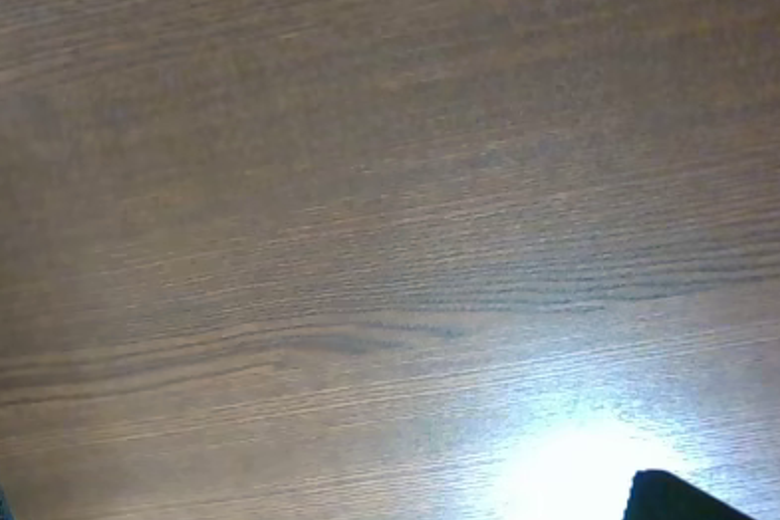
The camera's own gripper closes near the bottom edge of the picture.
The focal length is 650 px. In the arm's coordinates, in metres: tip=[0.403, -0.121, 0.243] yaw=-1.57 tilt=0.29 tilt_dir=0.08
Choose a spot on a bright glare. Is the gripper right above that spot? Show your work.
Bright glare: at (578, 487)
Where the gripper would land: (325, 265)
Offset right in the image ≈ 0.143 m
Offset up in the image ≈ -0.125 m
Image right, in the arm's axes = (cos(yaw), sin(yaw)) = (cos(-1.57), sin(-1.57)) = (0.001, -1.000)
Image up, in the arm's axes = (-sin(yaw), cos(yaw)) = (1.000, 0.001)
Move = offset right × image right + offset up × image up = 0.143 × (0.001, -1.000) + (-0.125) × (1.000, 0.001) = (-0.125, -0.143) m
Target = tip + move = (0.403, -0.121) + (-0.125, -0.143) = (0.278, -0.264) m
Distance to move = √((-0.125)² + (-0.143)²) = 0.190 m
Lined up (within 0.02 m)? 0.190 ≥ 0.02, so no
